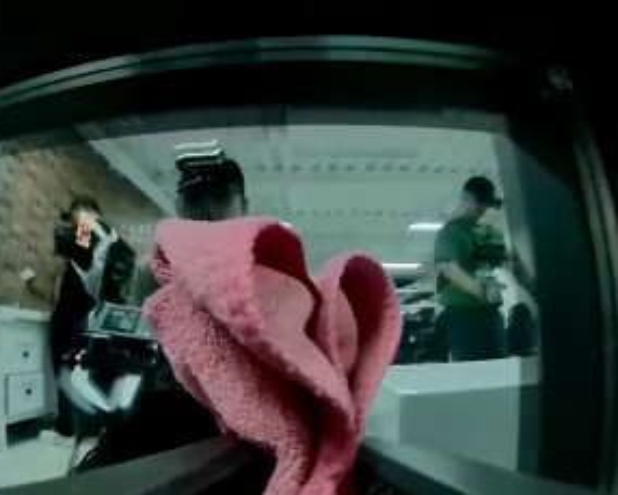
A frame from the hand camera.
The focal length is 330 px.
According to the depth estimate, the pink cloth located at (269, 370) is 8.4 cm from the camera.
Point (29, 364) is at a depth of 142.5 cm.
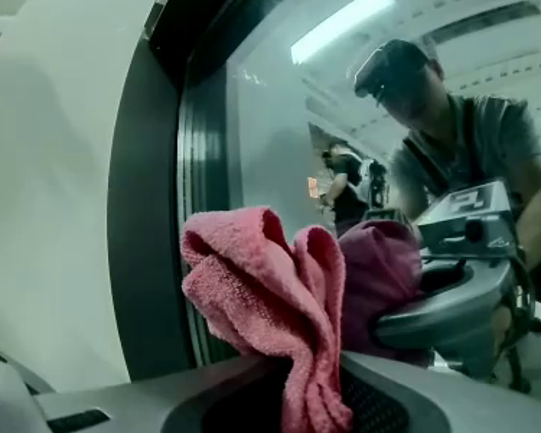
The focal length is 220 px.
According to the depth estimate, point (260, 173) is 44.5 cm from the camera.
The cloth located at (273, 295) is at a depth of 8.3 cm.
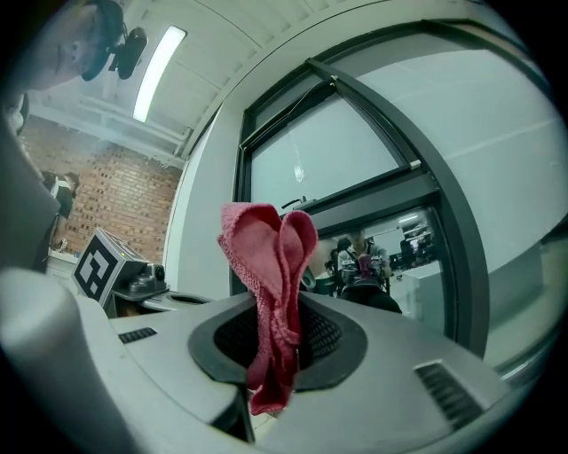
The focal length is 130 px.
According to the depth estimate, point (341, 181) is 49.7 cm from the camera.
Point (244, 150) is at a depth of 96.2 cm.
